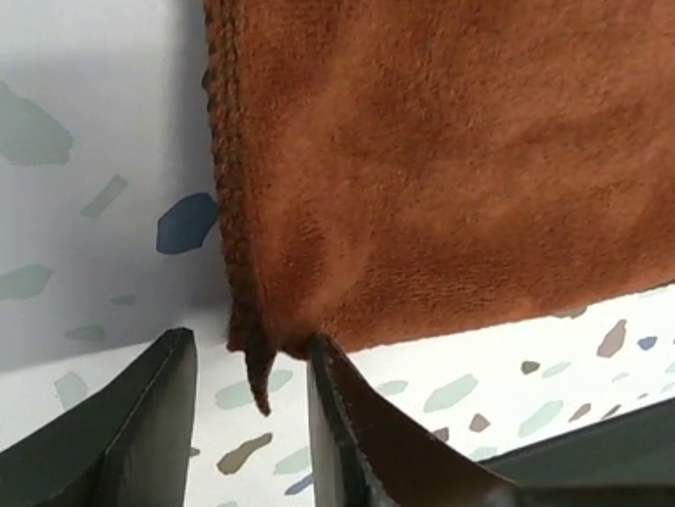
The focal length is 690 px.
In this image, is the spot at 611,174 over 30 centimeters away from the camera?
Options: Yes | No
No
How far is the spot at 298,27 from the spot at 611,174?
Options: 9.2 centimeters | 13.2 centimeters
9.2 centimeters
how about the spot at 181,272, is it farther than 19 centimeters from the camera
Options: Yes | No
No
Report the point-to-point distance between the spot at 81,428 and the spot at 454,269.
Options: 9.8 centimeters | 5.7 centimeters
9.8 centimeters
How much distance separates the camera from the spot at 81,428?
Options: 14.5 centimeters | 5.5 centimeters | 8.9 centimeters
8.9 centimeters
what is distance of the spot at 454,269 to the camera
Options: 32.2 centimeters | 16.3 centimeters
16.3 centimeters
